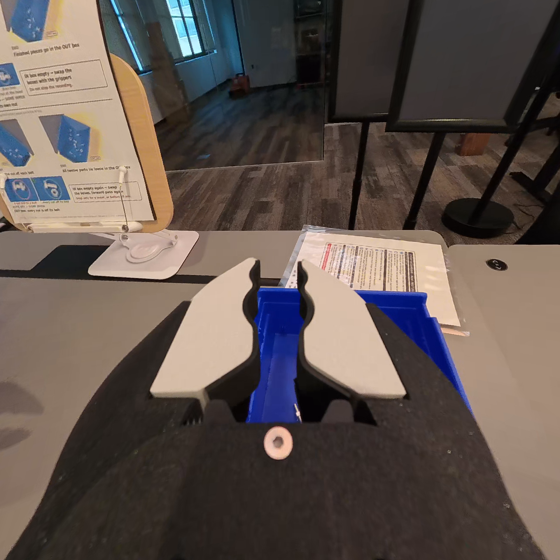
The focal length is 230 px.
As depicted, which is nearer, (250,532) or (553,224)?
(250,532)

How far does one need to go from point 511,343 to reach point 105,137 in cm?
68.3

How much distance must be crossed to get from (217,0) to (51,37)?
22.272ft

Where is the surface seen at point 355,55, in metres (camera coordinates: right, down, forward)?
(0.214, -0.636, 0.665)

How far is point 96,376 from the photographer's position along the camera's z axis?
0.366 meters

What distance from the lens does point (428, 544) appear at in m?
0.037

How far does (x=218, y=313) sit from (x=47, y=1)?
0.480 meters

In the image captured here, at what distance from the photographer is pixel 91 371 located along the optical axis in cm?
37.3

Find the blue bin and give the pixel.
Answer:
(421, 306)

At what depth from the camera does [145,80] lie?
420.2 cm

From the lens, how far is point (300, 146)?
2.967 metres

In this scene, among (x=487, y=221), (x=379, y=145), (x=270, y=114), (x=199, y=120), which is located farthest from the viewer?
(x=199, y=120)

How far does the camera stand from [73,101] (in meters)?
0.328

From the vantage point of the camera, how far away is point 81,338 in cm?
41.8

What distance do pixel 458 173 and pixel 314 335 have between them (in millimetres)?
2688

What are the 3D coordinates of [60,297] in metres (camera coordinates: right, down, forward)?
(-0.460, 0.036, 0.493)

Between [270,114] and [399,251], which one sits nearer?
[399,251]

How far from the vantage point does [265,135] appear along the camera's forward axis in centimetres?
343.3
